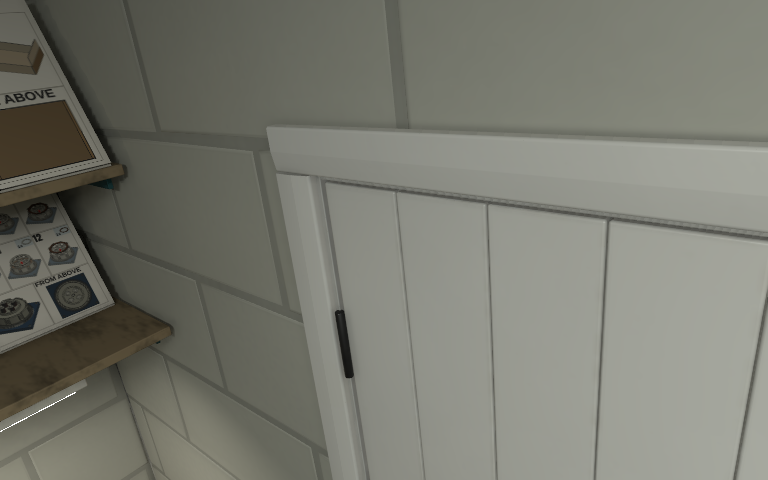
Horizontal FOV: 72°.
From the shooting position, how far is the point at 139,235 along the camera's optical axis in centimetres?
92.4

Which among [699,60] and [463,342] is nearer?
[699,60]

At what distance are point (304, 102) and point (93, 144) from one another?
473 mm

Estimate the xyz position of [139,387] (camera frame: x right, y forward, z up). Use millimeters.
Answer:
(-576, 1241, -348)

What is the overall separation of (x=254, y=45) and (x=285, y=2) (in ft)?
0.227

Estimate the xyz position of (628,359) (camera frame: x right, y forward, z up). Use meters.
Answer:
(0.185, 0.399, -0.091)

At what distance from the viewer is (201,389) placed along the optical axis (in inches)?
38.97

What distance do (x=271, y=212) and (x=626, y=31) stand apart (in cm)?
43.4

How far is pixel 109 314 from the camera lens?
102.1 cm

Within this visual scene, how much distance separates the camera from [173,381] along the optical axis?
42.31 inches

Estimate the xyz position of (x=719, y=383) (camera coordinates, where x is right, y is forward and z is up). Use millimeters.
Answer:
(230, 361, -98)

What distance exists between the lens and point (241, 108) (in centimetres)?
60.5

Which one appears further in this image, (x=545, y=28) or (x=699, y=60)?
(x=545, y=28)

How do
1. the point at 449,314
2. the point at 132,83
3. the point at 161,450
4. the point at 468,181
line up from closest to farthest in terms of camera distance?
the point at 468,181, the point at 449,314, the point at 132,83, the point at 161,450

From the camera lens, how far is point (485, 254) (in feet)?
1.485

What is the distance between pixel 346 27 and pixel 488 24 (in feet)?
0.466

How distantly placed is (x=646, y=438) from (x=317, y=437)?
0.478m

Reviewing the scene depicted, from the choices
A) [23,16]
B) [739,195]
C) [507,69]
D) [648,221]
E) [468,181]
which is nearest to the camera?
[739,195]

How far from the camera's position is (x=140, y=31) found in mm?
689

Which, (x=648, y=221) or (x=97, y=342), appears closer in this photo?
(x=648, y=221)

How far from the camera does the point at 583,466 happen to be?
46.3 cm

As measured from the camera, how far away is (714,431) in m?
0.375

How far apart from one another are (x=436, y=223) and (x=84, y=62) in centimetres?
67.9
